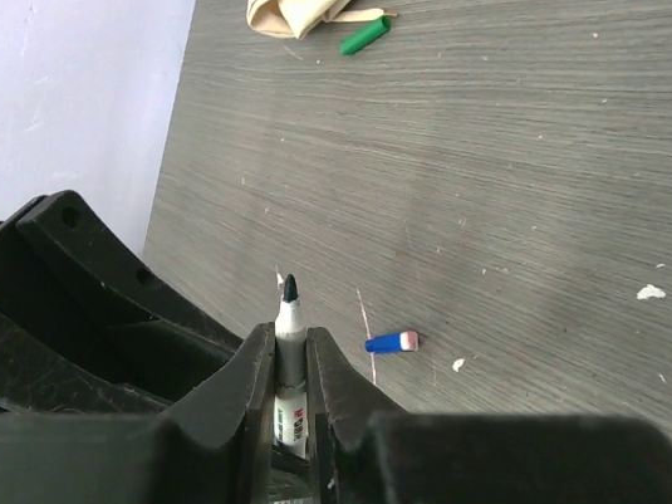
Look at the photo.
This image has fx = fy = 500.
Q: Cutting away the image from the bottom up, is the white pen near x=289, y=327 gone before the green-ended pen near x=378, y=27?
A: yes
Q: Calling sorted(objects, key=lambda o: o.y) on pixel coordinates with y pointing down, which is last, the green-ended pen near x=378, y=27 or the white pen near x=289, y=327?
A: the white pen
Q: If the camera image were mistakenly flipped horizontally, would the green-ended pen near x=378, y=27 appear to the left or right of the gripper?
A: left
